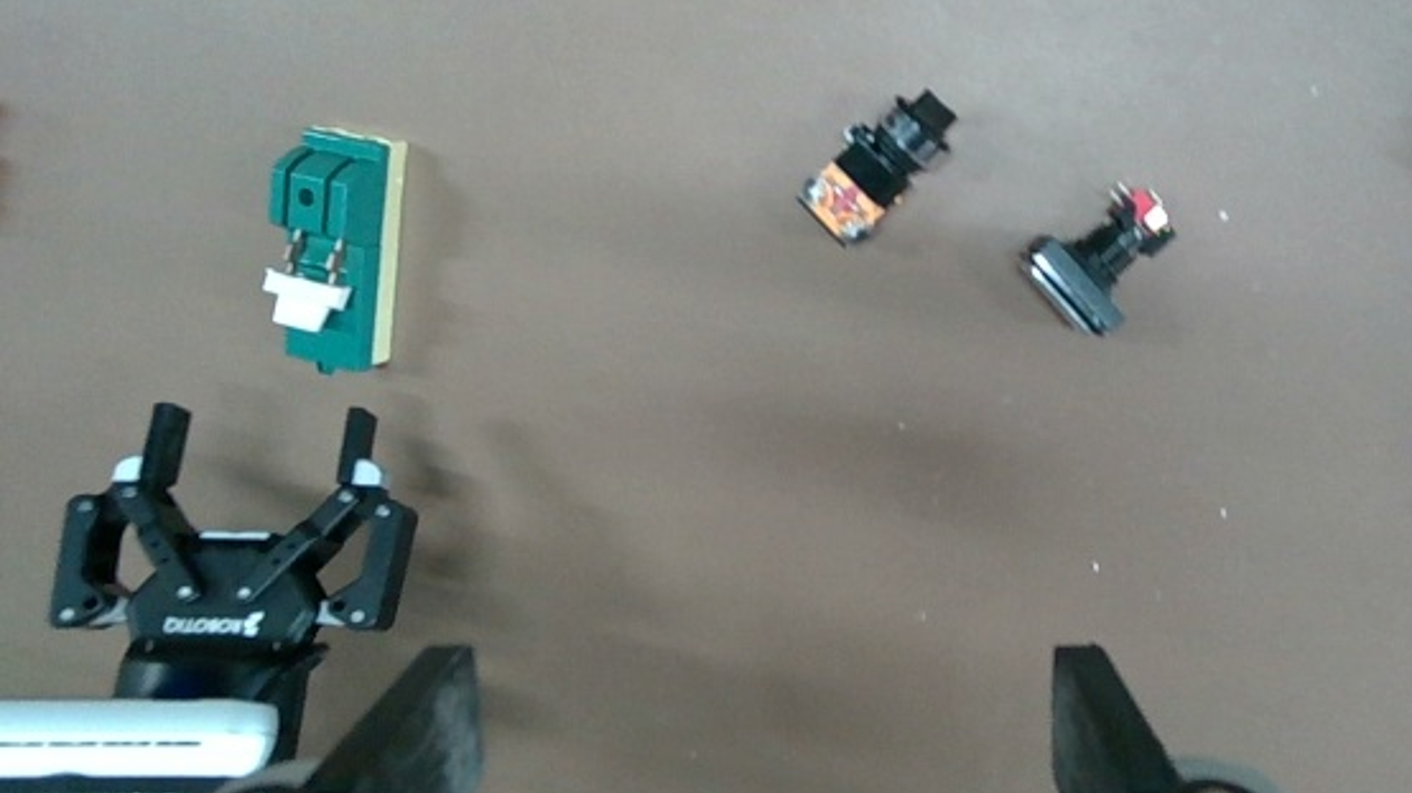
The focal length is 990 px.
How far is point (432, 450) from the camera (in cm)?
54.5
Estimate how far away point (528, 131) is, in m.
0.498
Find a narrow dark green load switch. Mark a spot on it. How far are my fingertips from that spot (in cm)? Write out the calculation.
Where the fingertips would meet: pixel (757, 684), depth ~ 16.4 cm
Narrow dark green load switch: pixel (337, 187), depth ~ 47.0 cm
Ahead = object depth - fingertip depth = 47.0 - 16.4 = 30.6 cm
Right of the fingertips ~ -22.1 cm
Down from the fingertips ~ -12.6 cm
Straight-line distance = sqrt(ahead**2 + right**2 + down**2) = sqrt(30.6**2 + (-22.1)**2 + (-12.6)**2) = 39.8 cm
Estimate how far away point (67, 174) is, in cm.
54.5
